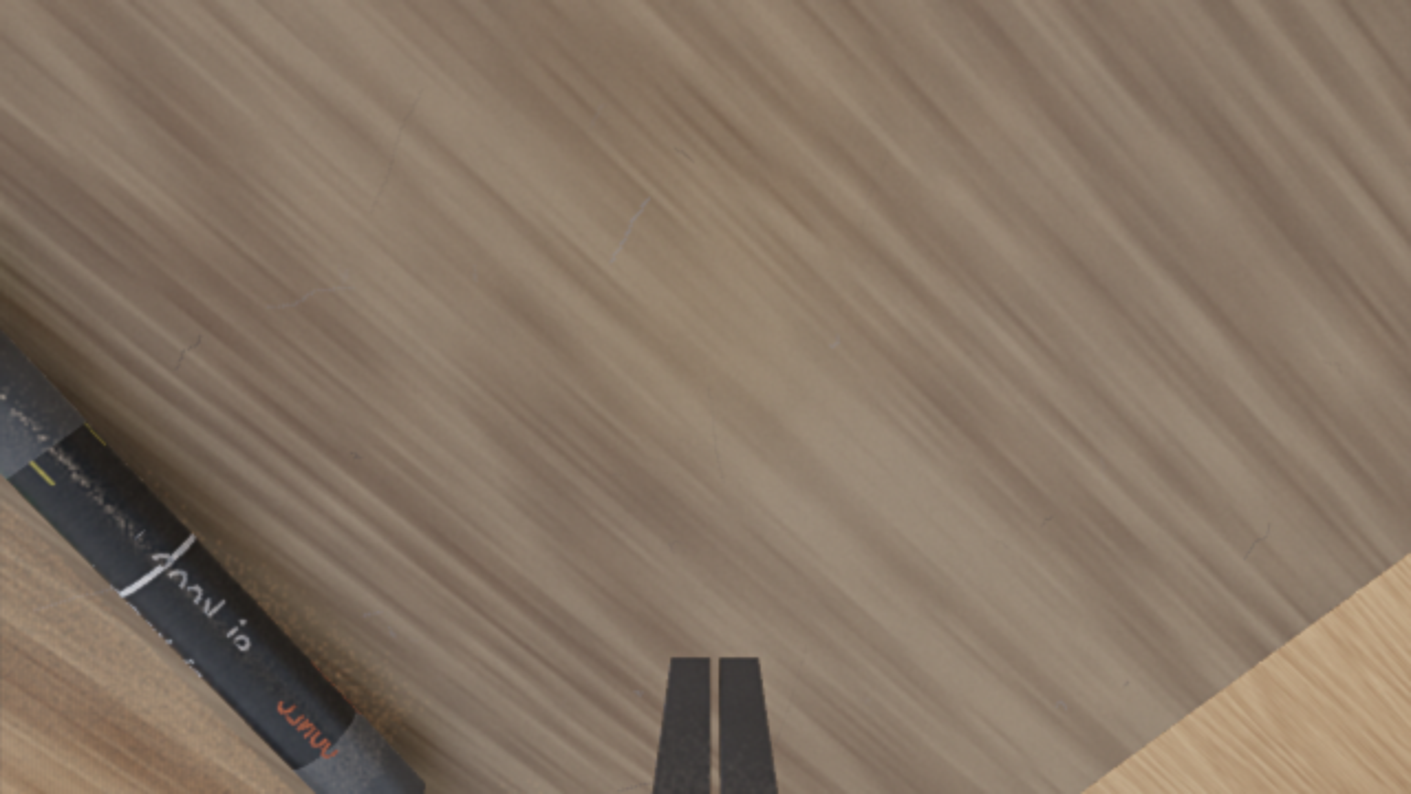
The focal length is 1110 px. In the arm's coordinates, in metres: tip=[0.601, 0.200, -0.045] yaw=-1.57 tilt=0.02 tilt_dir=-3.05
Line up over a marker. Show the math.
Marker: pixel (184, 589)
Going straight down, the gripper lands at: (713, 528)
Error right in the image ≈ -0.085 m
Error up in the image ≈ -0.004 m
Image right, in the arm's axes = (cos(yaw), sin(yaw)) = (cos(-1.57), sin(-1.57)) = (0.001, -1.000)
Image up, in the arm's axes = (-sin(yaw), cos(yaw)) = (1.000, 0.001)
Move = error right × image right + error up × image up = -0.085 × (0.001, -1.000) + (-0.004) × (1.000, 0.001) = (-0.004, 0.085) m
New position = tip + move = (0.601, 0.200) + (-0.004, 0.085) = (0.597, 0.285) m
Length of the move = √((-0.004)² + 0.085²) = 0.085 m
Already lined up (within 0.02 m)? 0.085 ≥ 0.02, so no
